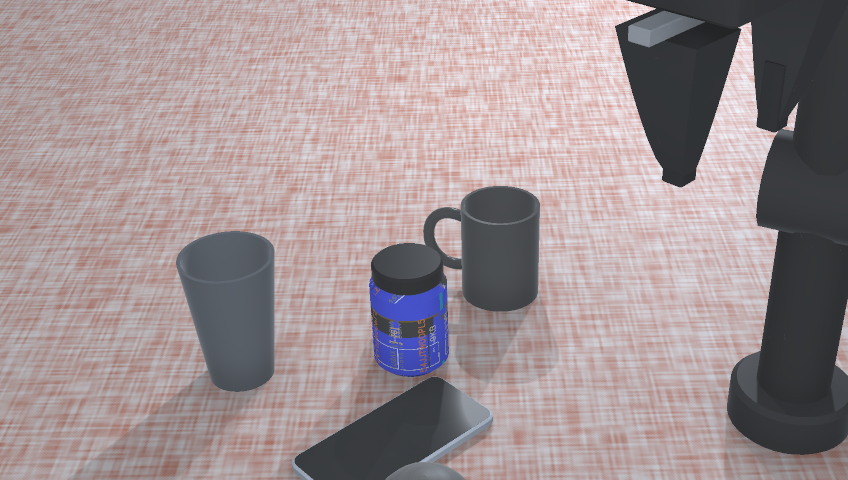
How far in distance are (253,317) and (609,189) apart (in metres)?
0.448

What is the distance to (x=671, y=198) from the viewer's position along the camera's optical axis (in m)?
1.142

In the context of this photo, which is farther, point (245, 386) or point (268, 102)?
point (268, 102)

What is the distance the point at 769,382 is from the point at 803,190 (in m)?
0.163

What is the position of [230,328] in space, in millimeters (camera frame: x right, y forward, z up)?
(-146, 863, -67)

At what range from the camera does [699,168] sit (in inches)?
46.99

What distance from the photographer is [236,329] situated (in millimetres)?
865

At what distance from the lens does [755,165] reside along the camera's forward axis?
1.195m

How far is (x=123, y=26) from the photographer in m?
1.610

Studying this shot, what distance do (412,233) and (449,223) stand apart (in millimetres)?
40

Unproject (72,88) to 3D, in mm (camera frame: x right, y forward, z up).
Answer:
(-440, 1429, 190)

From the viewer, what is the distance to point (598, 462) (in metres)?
0.821

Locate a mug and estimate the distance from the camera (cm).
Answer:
(494, 247), 95.1 cm

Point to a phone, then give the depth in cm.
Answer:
(397, 434), 84.1 cm

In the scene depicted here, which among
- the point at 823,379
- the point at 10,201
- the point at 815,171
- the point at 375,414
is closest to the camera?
the point at 815,171

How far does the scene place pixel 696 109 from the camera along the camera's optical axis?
40.3 cm

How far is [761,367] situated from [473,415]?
0.699ft

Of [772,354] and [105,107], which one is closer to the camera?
[772,354]

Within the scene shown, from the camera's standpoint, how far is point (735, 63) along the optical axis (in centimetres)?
142.5
